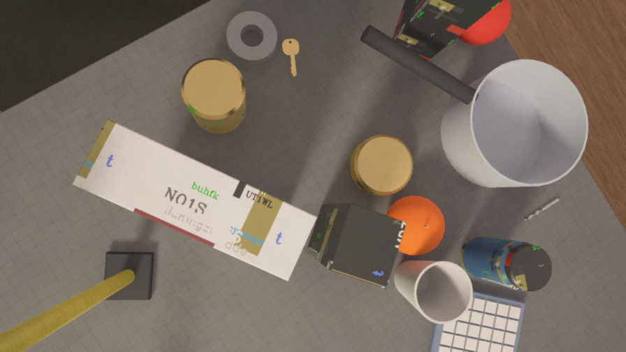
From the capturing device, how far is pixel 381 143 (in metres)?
0.62

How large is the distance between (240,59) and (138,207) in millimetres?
356

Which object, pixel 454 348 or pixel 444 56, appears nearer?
pixel 454 348

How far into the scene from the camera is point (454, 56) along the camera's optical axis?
2.255 ft

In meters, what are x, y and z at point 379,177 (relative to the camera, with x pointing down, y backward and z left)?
(0.002, -0.621, -0.091)

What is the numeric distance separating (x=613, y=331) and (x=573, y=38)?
1357mm

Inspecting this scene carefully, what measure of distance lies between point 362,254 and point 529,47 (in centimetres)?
152.6

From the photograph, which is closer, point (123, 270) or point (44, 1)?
point (123, 270)

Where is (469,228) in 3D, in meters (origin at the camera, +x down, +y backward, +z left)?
(0.079, -0.671, -0.234)

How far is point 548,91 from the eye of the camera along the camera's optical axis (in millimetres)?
648

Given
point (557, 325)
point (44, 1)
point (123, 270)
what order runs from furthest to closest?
point (44, 1) → point (557, 325) → point (123, 270)

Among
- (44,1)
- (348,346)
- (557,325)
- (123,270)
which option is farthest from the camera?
(44,1)

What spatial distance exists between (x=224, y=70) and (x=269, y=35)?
13.3 cm

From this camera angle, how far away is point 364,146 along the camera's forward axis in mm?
621

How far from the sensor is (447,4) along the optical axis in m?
0.51

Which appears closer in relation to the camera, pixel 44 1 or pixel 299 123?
pixel 299 123

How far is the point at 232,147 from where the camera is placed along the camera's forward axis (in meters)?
0.63

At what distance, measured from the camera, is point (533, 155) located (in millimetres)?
690

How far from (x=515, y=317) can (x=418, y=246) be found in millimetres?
204

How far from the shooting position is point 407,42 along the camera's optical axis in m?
0.63

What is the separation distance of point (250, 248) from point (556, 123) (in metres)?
0.53

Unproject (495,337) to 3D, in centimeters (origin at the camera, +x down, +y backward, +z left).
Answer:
(23.4, -64.8, -26.3)

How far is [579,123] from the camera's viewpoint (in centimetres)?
61.7
